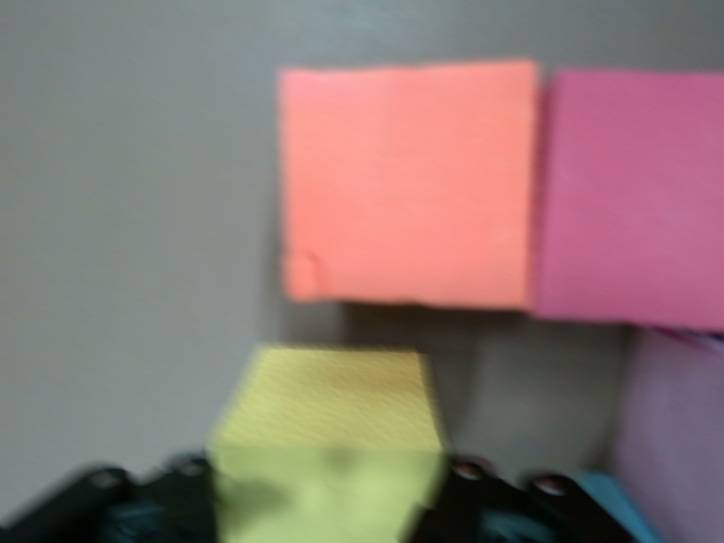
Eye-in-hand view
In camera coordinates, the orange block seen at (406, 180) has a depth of 11cm.
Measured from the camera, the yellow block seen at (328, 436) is 11cm away.
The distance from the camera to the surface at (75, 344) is 19cm.
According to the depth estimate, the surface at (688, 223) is 10cm from the camera.
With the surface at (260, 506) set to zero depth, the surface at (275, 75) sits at 5cm.
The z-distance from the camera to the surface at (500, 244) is 11cm.
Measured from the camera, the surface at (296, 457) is 11cm away.
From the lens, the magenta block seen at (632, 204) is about 10cm away.
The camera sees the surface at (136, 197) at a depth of 18cm.
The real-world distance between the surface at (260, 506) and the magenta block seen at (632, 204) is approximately 12cm.
